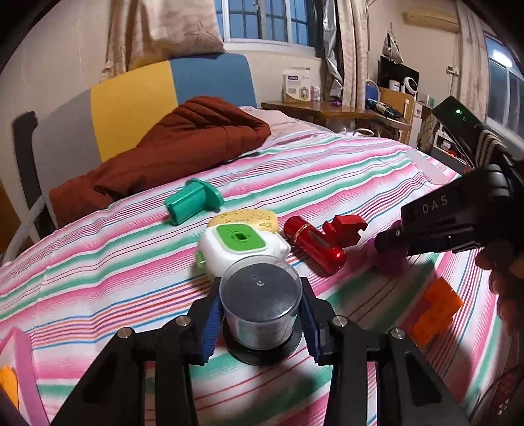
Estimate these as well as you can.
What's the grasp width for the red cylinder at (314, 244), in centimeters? Maybe 2.6 centimeters.
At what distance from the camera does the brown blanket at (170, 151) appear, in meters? I'd say 0.318 meters.
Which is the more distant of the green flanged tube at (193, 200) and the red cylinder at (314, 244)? the green flanged tube
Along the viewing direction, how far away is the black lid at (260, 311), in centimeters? The black lid at (260, 311) sits about 9.2 centimeters away.
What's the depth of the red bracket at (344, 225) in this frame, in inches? About 7.2 inches from the camera.
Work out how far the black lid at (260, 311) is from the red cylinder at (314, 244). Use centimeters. It's about 10.6 centimeters.
